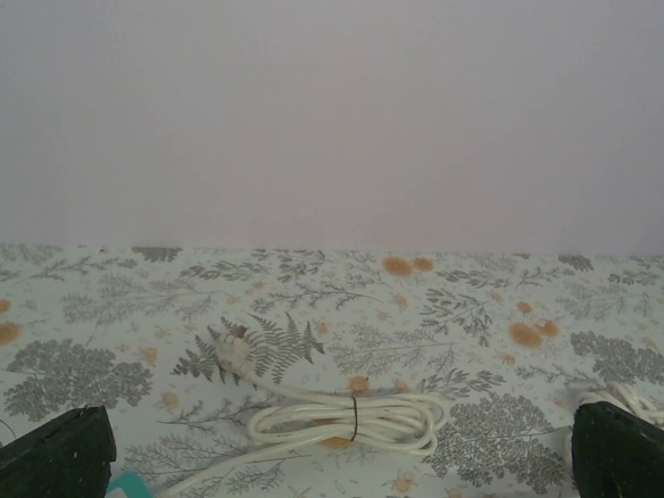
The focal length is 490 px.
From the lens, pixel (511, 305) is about 64.2 cm away.
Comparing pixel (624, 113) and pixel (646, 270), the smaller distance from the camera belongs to pixel (624, 113).
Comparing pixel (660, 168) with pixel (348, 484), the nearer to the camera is pixel (348, 484).
